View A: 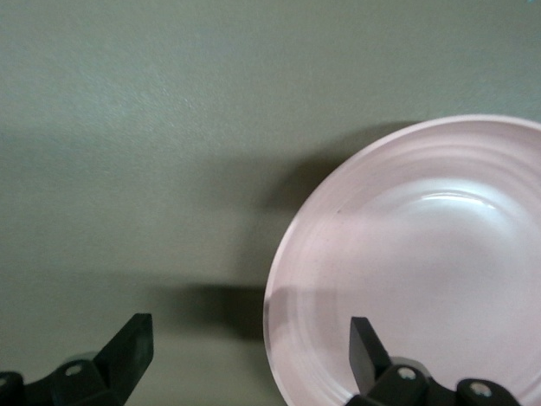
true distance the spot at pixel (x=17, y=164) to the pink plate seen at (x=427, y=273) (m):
0.230
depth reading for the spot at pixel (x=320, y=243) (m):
0.185
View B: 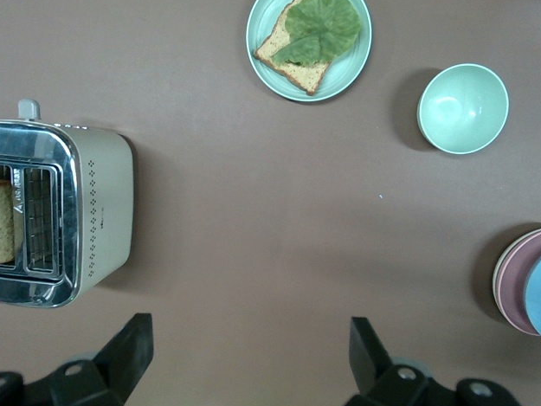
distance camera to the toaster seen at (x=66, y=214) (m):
0.434
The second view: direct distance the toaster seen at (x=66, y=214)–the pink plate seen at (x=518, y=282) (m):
0.706
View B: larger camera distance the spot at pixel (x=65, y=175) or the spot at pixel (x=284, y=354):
spot at pixel (x=284, y=354)
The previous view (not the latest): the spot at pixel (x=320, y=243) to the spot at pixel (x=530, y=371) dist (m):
0.149
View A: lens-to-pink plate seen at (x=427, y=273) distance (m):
0.189
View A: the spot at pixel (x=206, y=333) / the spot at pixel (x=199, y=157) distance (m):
0.101
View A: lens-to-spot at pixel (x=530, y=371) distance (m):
0.195
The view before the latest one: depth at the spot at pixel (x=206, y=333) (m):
0.193
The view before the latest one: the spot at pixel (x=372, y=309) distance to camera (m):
0.192
